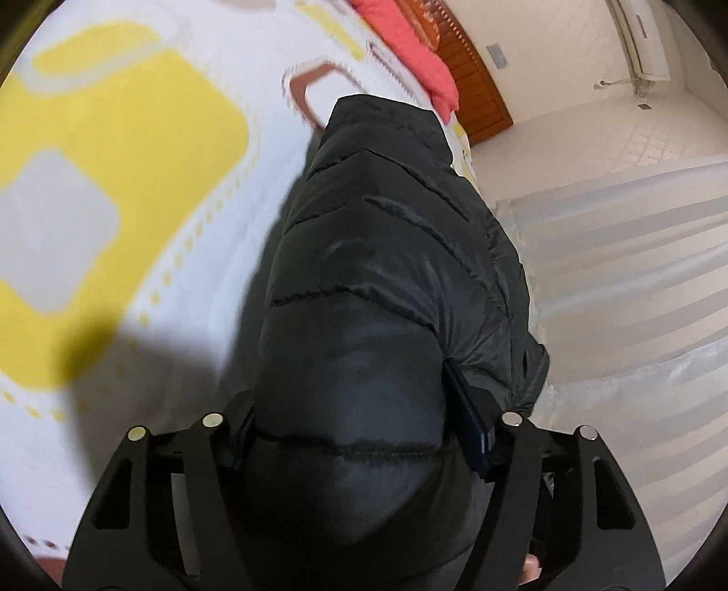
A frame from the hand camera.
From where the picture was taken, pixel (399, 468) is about seven centimetres away.
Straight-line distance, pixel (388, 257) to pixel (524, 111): one hundred ninety-four centimetres.
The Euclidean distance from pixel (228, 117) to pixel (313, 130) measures ten centimetres.
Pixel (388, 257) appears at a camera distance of eleven centimetres.
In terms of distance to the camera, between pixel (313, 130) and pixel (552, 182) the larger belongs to pixel (552, 182).
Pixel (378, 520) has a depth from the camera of six centimetres.
